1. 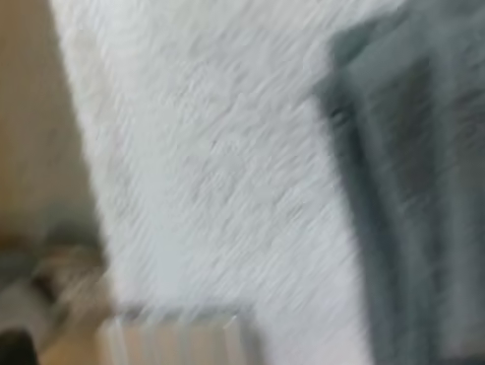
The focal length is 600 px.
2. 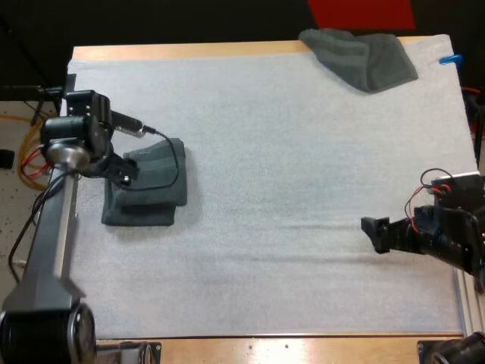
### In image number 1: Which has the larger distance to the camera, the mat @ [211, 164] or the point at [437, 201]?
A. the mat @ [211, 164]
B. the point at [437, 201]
A

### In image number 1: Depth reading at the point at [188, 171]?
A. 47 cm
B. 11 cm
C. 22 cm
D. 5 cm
C

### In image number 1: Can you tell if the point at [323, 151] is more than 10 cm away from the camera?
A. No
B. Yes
B

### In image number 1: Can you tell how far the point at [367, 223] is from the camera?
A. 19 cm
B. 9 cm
A

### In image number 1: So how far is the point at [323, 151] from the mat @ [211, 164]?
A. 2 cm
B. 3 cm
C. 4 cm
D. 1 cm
C

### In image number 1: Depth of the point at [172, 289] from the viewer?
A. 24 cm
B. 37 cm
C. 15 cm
A

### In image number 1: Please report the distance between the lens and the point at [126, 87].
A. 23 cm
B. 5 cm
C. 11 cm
A

